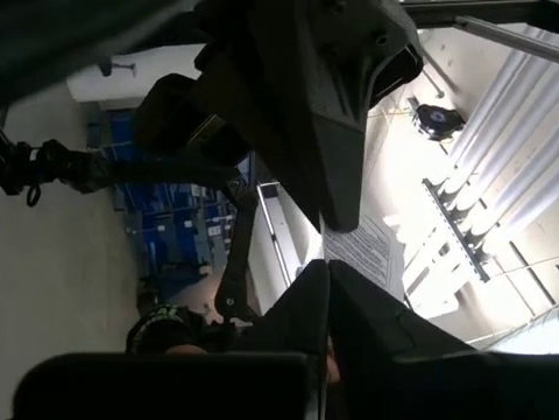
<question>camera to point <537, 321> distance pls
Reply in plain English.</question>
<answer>1.94 m, roughly.</answer>
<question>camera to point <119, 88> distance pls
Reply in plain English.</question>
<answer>4.12 m, roughly.</answer>
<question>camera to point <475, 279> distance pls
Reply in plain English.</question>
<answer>2.22 m, roughly.</answer>
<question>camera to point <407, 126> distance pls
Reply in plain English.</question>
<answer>3.20 m, roughly.</answer>
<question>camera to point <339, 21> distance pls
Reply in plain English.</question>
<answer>0.12 m, roughly.</answer>
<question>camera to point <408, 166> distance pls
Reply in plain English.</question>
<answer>3.24 m, roughly.</answer>
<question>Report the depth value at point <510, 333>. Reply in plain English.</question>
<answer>2.29 m.</answer>
